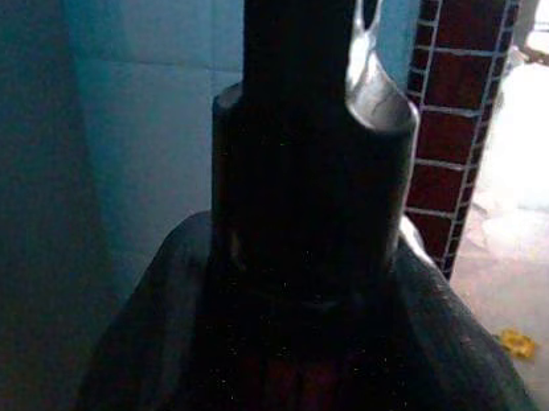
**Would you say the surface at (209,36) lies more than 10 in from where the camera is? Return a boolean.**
true

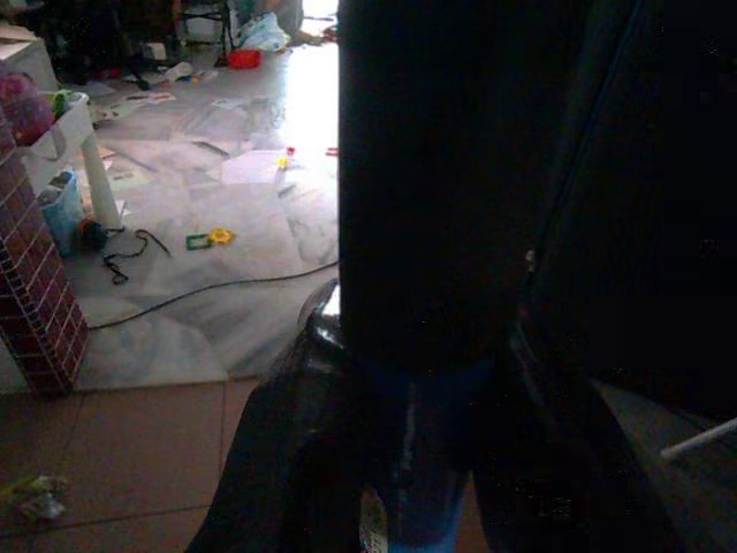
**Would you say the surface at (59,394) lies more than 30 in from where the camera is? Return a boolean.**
true

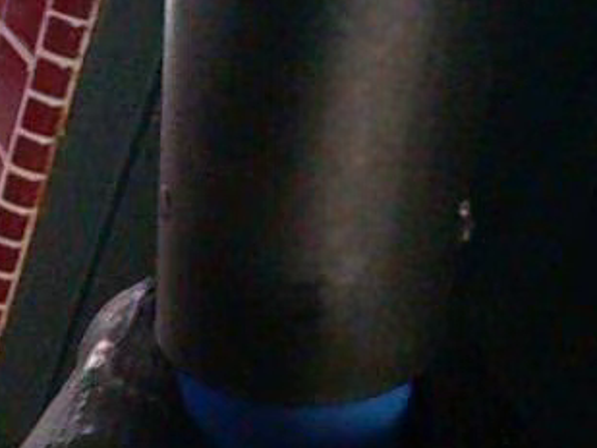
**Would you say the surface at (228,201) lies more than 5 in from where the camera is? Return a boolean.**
false

